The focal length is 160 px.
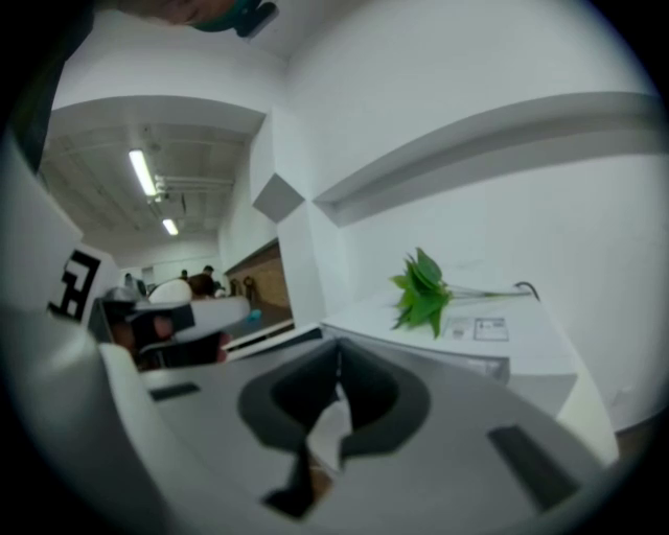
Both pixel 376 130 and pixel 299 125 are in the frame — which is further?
pixel 299 125

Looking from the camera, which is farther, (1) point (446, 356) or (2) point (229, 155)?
(2) point (229, 155)

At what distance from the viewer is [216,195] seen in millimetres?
2663

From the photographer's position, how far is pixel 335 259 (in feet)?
2.68

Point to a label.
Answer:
(489, 328)

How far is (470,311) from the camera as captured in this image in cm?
22.0

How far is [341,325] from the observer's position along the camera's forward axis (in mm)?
305

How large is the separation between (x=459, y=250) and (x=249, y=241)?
1.96 metres

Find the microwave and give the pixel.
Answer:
(523,351)

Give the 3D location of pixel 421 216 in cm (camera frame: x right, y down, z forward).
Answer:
(32.5, -18.1, 54.7)

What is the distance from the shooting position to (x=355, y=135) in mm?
508

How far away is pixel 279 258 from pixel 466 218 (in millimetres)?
1517

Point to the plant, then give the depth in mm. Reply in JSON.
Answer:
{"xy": [422, 288], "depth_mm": 248}

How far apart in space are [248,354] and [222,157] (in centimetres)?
330.9

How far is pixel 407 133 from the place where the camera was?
382mm

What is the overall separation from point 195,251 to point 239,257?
3340 millimetres

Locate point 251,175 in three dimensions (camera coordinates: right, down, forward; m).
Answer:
(-0.574, -0.603, 0.906)

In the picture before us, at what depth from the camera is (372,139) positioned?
466 mm

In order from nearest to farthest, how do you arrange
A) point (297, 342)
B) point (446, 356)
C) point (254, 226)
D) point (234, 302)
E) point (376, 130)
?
point (234, 302)
point (446, 356)
point (297, 342)
point (376, 130)
point (254, 226)

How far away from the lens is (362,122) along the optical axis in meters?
0.48
